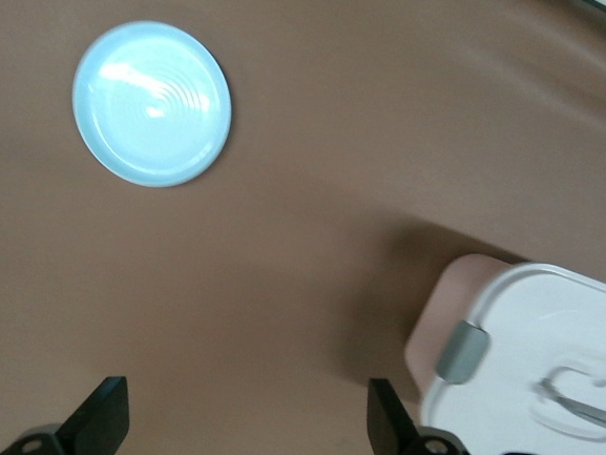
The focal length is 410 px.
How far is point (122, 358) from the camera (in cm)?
57.9
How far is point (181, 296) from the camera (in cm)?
55.9
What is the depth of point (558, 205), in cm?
54.5
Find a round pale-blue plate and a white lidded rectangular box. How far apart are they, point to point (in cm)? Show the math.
Round pale-blue plate: at (151, 103), depth: about 49.2 cm
White lidded rectangular box: at (521, 357), depth: about 42.5 cm
Offset in the image plane: about 50.1 cm
Depth offset = 49.2 - 42.5 = 6.7 cm
Total distance = sqrt(offset in the image plane^2 + depth offset^2) = sqrt(50.1^2 + 6.7^2) = 50.5 cm
